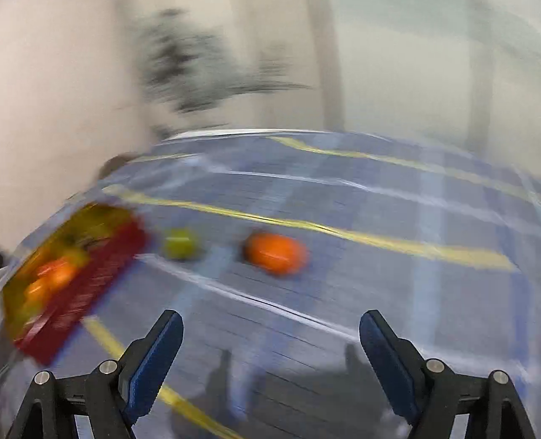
Query: What distance separates pixel x=163, y=301 from the camera? Give it in centimeters. Tell me briefly.
Result: Somewhere near 23.4cm.
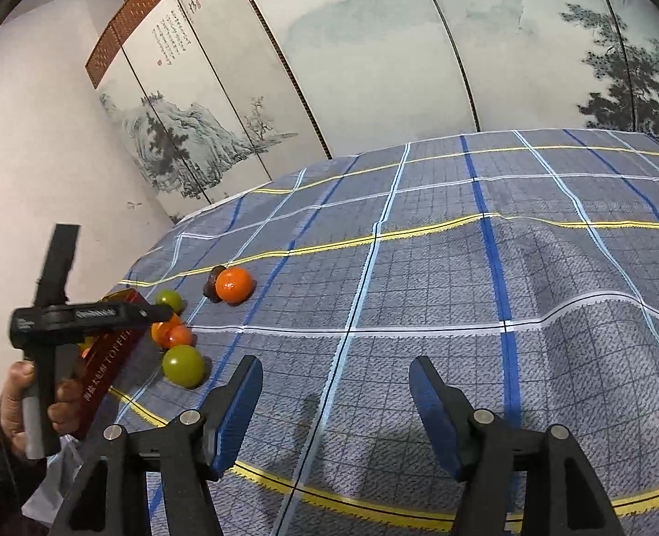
Query: What distance separates pixel x=404, y=174 from the camera? Give it in centimeters. Tell me briefly.
Result: Somewhere near 37.4cm.
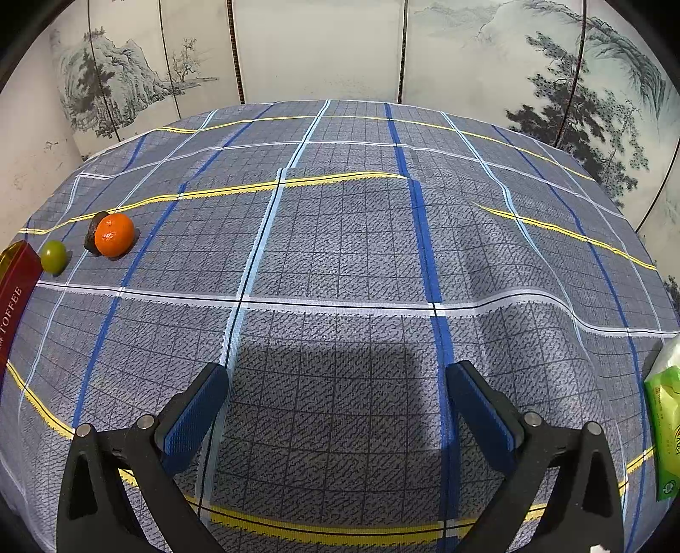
Query: What distance separates pixel x=137, y=272 from the camera? Give it in centimeters. Tell me briefly.
Result: Somewhere near 14.9cm.
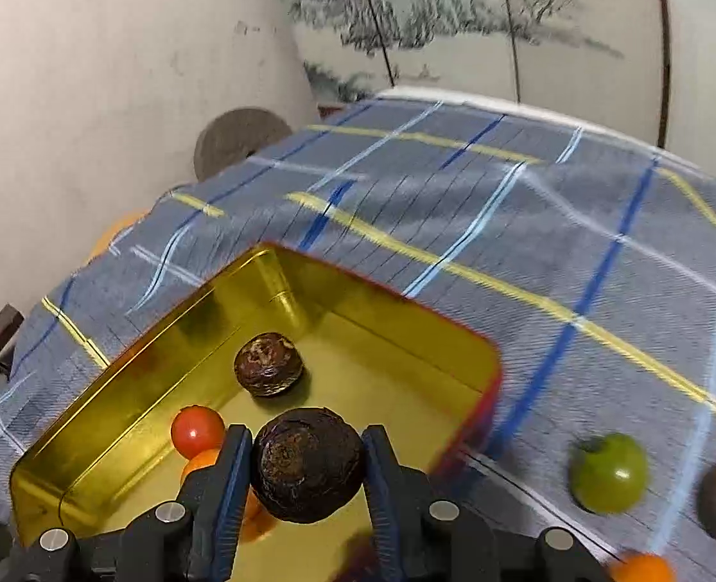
Query: What distance separates pixel x=189, y=269 from the camera? Give it in centimeters. Tell me briefly.
Result: Somewhere near 32.9cm.
